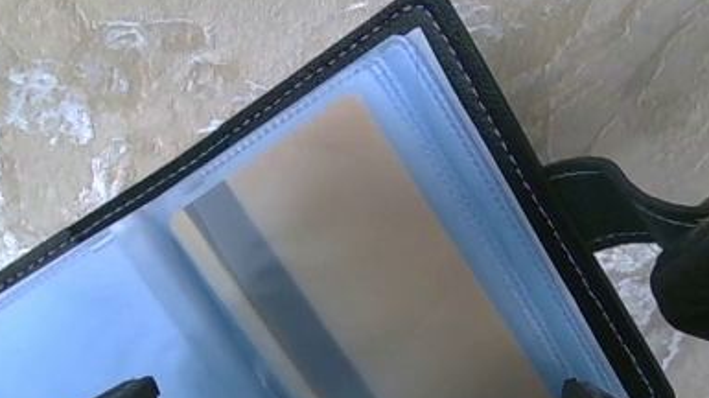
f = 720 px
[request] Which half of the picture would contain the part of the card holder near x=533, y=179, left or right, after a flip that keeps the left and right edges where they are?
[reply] right
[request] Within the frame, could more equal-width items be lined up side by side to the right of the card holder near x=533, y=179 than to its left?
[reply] no
